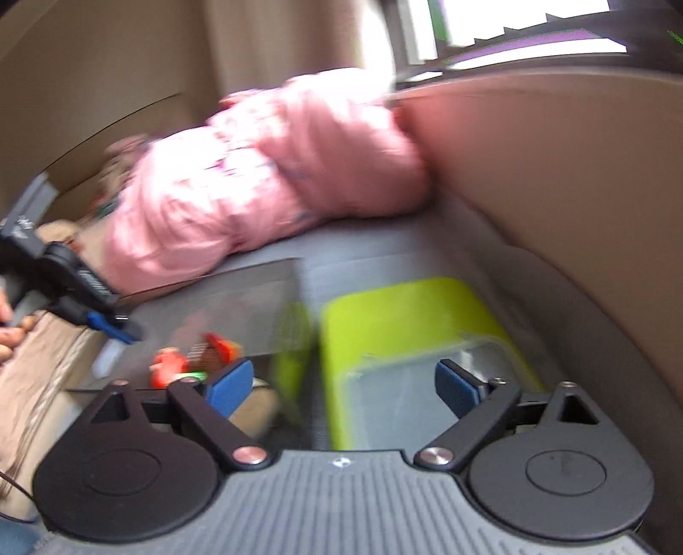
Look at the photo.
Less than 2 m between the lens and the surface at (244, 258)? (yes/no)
yes

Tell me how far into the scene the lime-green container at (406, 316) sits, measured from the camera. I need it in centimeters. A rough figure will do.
44 cm

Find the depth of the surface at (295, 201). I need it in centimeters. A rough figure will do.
76 cm

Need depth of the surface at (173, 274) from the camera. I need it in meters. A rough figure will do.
0.66 m

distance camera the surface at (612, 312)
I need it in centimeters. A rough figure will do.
25 cm

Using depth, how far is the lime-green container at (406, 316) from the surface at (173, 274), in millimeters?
528 mm

